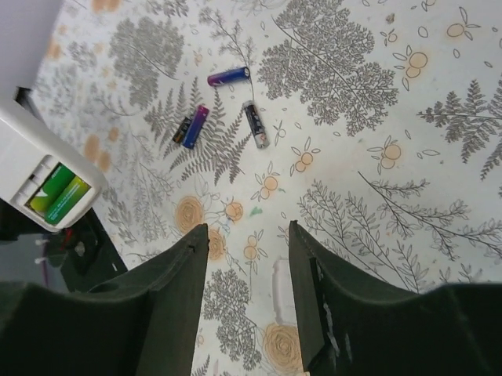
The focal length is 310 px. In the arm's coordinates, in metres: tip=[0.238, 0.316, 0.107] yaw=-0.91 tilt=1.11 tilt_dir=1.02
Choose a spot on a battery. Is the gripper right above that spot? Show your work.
Battery: pixel (249, 109)
Going straight down, the gripper lands at: (324, 230)
Offset right in the image ≈ -0.057 m
Offset up in the image ≈ 0.100 m
Image right, in the arm's axes = (cos(yaw), sin(yaw)) = (cos(-0.91), sin(-0.91)) = (0.614, -0.790)
Image up, in the arm's axes = (-sin(yaw), cos(yaw)) = (0.790, 0.614)
Move = offset right * image right + offset up * image up = -0.057 * (0.614, -0.790) + 0.100 * (0.790, 0.614) = (0.044, 0.106) m
New position = tip + move = (0.238, 0.316) + (0.044, 0.106) = (0.282, 0.422) m
Length of the move = sqrt(0.044^2 + 0.106^2) = 0.115 m
Lined up (within 0.02 m)? 0.115 >= 0.02, so no
